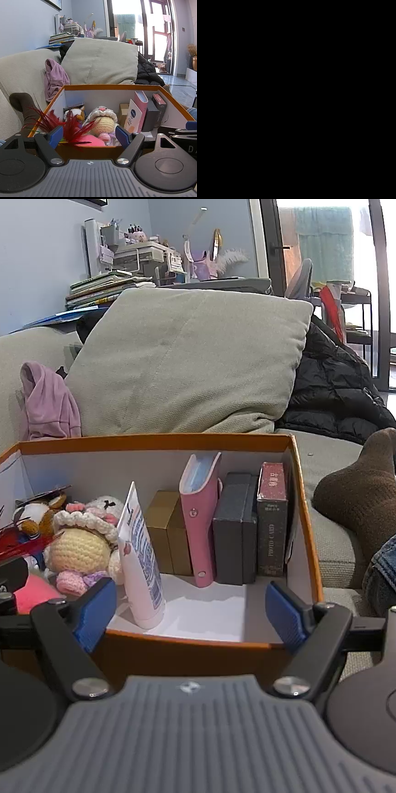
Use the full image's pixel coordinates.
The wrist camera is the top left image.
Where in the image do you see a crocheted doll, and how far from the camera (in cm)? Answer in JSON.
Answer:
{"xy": [103, 121], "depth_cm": 23.9}

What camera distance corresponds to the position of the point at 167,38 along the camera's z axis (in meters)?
2.876

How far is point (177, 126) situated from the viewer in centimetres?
21.3

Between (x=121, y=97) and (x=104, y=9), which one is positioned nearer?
(x=121, y=97)

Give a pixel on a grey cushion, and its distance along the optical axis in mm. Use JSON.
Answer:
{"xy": [101, 60], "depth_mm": 559}

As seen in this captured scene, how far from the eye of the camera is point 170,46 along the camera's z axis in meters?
2.576

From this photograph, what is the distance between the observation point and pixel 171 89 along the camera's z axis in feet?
5.520

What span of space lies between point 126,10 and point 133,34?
0.749 metres

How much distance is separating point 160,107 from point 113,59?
381mm

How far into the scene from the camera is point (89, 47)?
2.016 ft

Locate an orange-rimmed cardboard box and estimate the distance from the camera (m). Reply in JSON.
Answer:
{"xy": [104, 87], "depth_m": 0.314}

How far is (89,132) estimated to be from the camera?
237 millimetres

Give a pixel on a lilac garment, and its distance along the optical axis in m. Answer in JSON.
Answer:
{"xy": [54, 79], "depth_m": 0.479}

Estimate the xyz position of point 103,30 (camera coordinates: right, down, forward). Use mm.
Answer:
(127, -1418, 2029)

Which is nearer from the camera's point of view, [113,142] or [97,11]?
[113,142]

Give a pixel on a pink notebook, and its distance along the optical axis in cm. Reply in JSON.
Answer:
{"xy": [142, 104], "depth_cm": 25.8}

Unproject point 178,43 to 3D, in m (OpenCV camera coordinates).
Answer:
(1.936, -1.315, 1.941)

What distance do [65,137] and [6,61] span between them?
16.62 inches

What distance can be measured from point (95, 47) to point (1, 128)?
0.611 meters

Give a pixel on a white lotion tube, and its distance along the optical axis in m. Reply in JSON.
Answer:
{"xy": [132, 116], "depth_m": 0.229}

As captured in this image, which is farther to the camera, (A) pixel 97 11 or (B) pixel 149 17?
(B) pixel 149 17

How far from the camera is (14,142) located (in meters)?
0.068

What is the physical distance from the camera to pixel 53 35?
108.6cm
